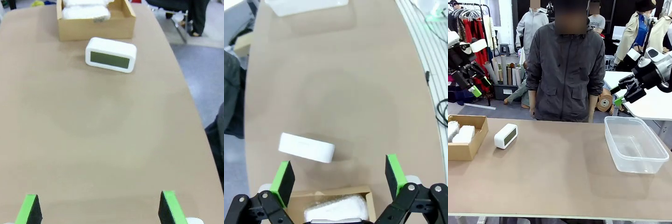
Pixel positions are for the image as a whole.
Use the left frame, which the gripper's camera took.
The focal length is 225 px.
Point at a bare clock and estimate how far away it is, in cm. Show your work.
Position in the image: (110, 54)
Opposite edges: (86, 49), (135, 59)
Size in the image = sqrt((135 - 86)^2 + (59 - 49)^2) = 50 px
Physical size ≈ 13.5 cm
Depth = focal length * physical size / size in the image = 225 * 13.5 / 50 = 60.8 cm
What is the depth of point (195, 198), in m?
0.455
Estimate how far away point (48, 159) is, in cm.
49.0
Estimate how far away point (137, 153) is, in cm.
50.4
